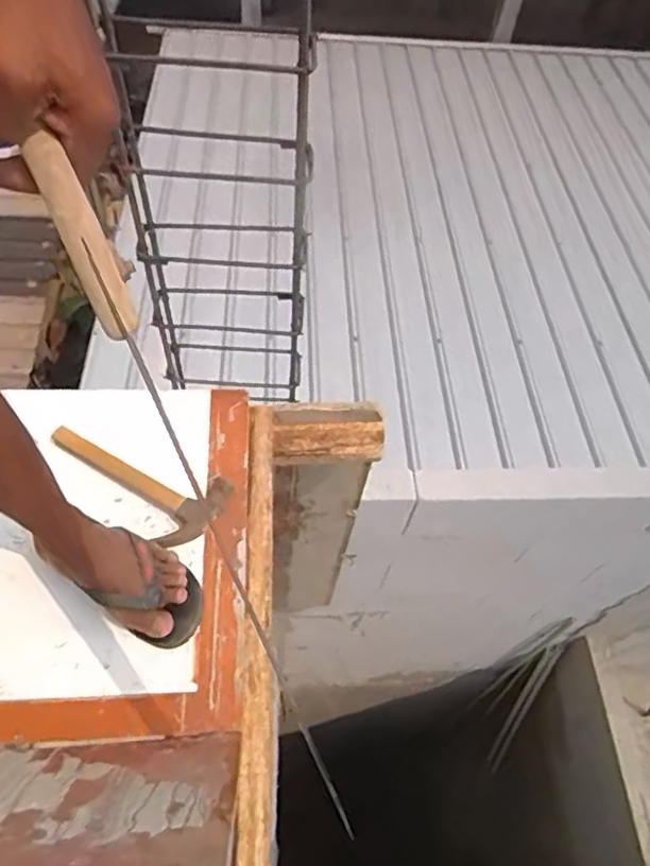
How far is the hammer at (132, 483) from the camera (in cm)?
87.9
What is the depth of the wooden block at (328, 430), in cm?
102.3
